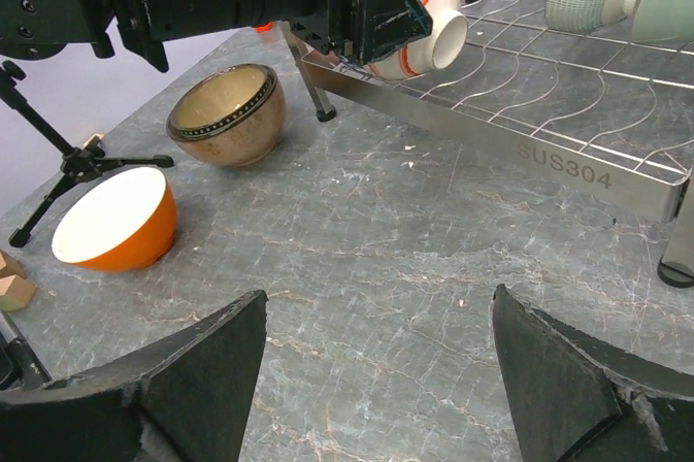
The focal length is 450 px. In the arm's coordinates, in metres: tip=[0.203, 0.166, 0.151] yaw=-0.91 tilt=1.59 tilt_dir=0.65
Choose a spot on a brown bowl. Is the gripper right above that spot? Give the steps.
Brown bowl: at (226, 119)
Where the gripper would land: (454, 434)
Gap right in the image ≈ -0.179 m
Gap up in the image ≈ 0.290 m
Image right, in the arm's axes = (cos(yaw), sin(yaw)) = (cos(-0.91), sin(-0.91)) = (0.614, -0.790)
Image up, in the arm's axes = (-sin(yaw), cos(yaw)) = (0.790, 0.614)
Move = gap right · image right + gap up · image up = -0.179 · (0.614, -0.790) + 0.290 · (0.790, 0.614) = (0.119, 0.319) m
Target = tip + move = (0.203, 0.166) + (0.119, 0.319) = (0.322, 0.485) m
Length of the move = √(0.119² + 0.319²) = 0.340 m
Lined up (within 0.02 m)? 0.340 ≥ 0.02, so no
